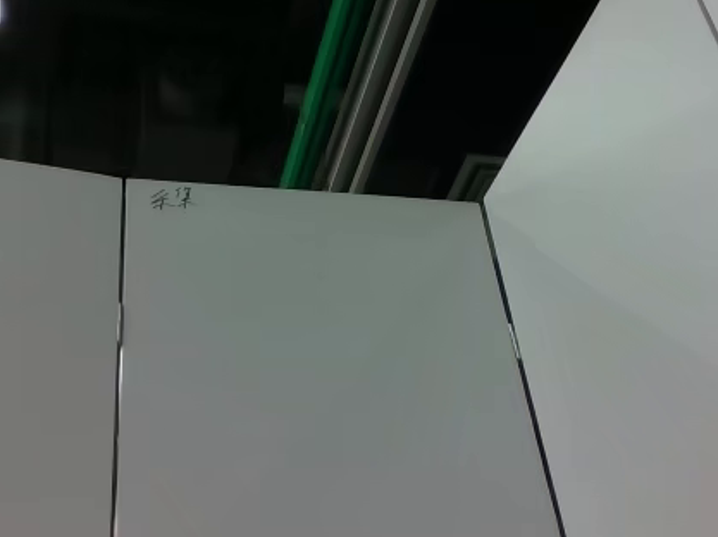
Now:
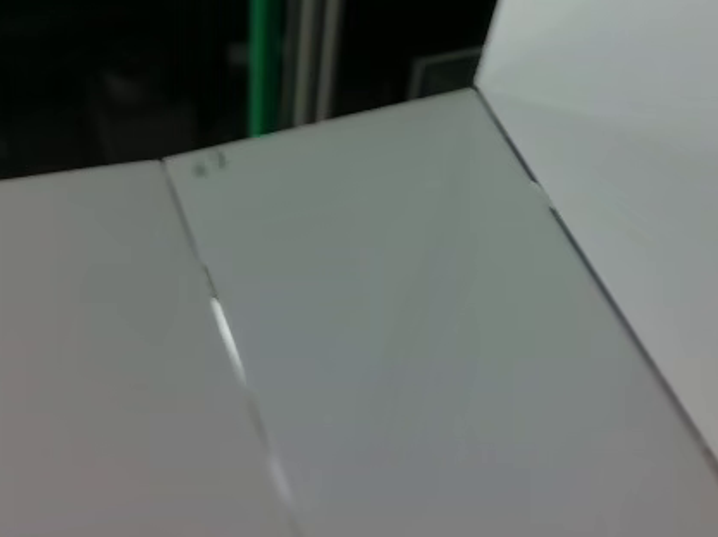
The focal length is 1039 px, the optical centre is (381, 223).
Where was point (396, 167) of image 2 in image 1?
[368, 260]
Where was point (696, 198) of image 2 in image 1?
[662, 401]
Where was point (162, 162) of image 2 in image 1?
[124, 181]
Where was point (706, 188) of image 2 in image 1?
[675, 394]
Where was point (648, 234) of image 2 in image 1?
[603, 421]
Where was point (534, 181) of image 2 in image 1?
[509, 322]
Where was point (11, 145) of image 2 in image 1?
[50, 117]
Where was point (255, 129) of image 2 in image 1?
[288, 176]
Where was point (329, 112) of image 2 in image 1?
[364, 182]
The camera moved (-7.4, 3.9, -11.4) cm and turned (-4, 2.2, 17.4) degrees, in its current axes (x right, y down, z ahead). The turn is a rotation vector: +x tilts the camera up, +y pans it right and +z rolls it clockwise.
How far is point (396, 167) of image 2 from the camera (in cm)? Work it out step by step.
Match in image 1: (368, 260)
Lens distortion: small
Corrected for the turn = (368, 260) rotated by (4, -2.2, -17.4) degrees = (329, 197)
Parallax in x = 329 - 396 = -67 px
Pixels from centre = 329 - 381 = -52 px
Depth = (focal length · move right - pixels from centre · move ahead) / parallax = (1039 · (-7.4) - (-52) · (-11.4)) / (-67) = (-7688.6 - 592.8) / (-67) = -8281.4 / (-67) = 123.6 cm
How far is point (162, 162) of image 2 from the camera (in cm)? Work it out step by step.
Match in image 1: (124, 181)
Lens distortion: small
Corrected for the turn = (124, 181) rotated by (4, -2.2, -17.4) degrees = (69, 194)
Parallax in x = 69 - 162 = -93 px
Pixels from centre = 69 - 381 = -312 px
Depth = (focal length · move right - pixels from centre · move ahead) / parallax = (1039 · (-7.4) - (-312) · (-11.4)) / (-93) = (-7688.6 - 3556.8) / (-93) = -11245.4 / (-93) = 120.9 cm
